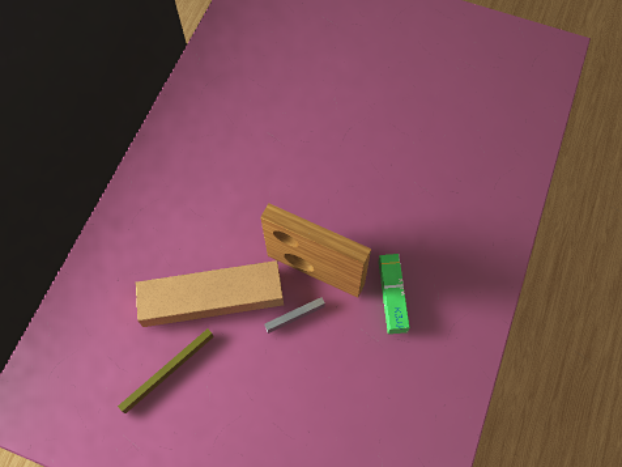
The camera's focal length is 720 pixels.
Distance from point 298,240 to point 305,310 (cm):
11
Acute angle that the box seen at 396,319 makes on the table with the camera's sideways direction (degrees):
85
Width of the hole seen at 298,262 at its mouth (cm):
4
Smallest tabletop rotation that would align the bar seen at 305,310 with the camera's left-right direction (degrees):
26
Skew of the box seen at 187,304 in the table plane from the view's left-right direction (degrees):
9
